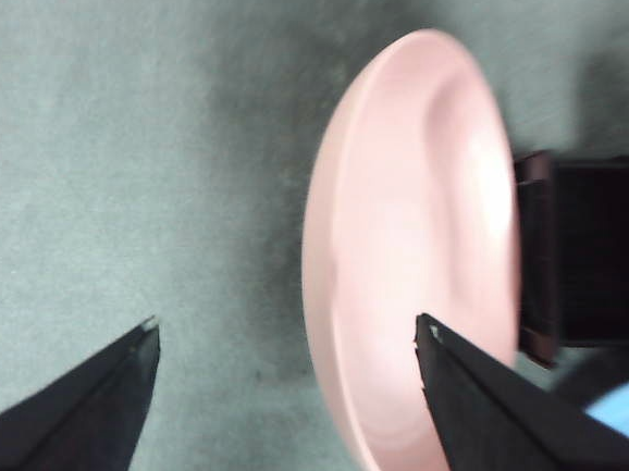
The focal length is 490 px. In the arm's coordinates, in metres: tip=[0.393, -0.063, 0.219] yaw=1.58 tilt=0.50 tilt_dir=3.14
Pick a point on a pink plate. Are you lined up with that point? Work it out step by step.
Pink plate: at (409, 234)
Where the gripper would land: (289, 300)
Error right in the picture ≈ 0.065 m
Error up in the picture ≈ 0.037 m
Picture right, in the arm's axes = (cos(yaw), sin(yaw)) = (cos(1.58), sin(1.58)) = (-0.009, 1.000)
Picture up, in the arm's axes = (-sin(yaw), cos(yaw)) = (-1.000, -0.009)
Move = error right × picture right + error up × picture up = 0.065 × (-0.009, 1.000) + 0.037 × (-1.000, -0.009) = (-0.038, 0.065) m
Target = tip + move = (0.393, -0.063) + (-0.038, 0.065) = (0.355, 0.002) m
Length of the move = √((-0.038)² + 0.065²) = 0.075 m
Lined up (within 0.02 m)? 0.075 ≥ 0.02, so no
